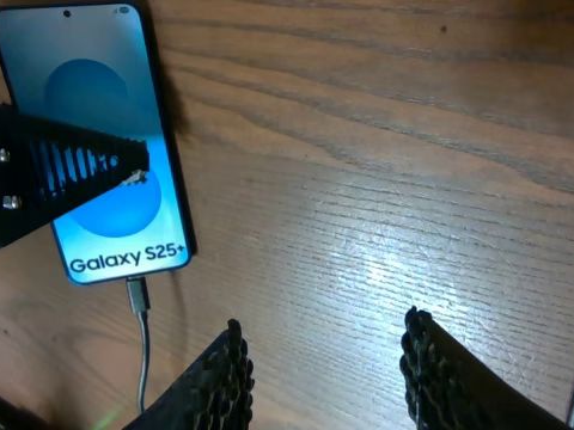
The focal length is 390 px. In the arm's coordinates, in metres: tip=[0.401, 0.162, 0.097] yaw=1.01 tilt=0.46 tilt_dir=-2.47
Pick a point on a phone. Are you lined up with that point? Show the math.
Phone: at (75, 49)
Where the gripper would land: (409, 229)
Error right in the image: about -0.177 m
Error up in the image: about 0.087 m
Image right, in the arm's axes = (cos(yaw), sin(yaw)) = (cos(1.01), sin(1.01)) = (0.532, 0.847)
Image up, in the arm's axes = (-sin(yaw), cos(yaw)) = (-0.847, 0.532)
Move = error right * image right + error up * image up = -0.177 * (0.532, 0.847) + 0.087 * (-0.847, 0.532) = (-0.168, -0.104) m
Target = tip + move = (0.401, 0.162) + (-0.168, -0.104) = (0.233, 0.058) m
Length of the move = sqrt((-0.168)^2 + (-0.104)^2) = 0.198 m
Lined up (within 0.02 m)? 0.198 >= 0.02, so no
